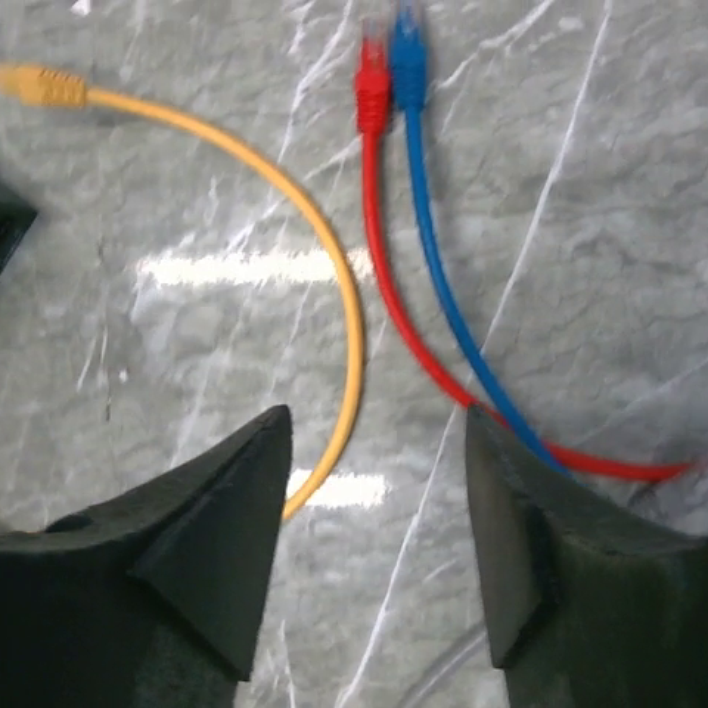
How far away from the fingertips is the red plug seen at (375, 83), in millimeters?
140 millimeters
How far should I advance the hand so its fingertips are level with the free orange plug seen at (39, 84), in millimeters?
136 millimeters
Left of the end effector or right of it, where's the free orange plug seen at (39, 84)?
left
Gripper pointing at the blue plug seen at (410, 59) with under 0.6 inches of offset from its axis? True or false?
false
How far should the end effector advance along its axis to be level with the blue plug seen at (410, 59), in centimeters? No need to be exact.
14 centimeters
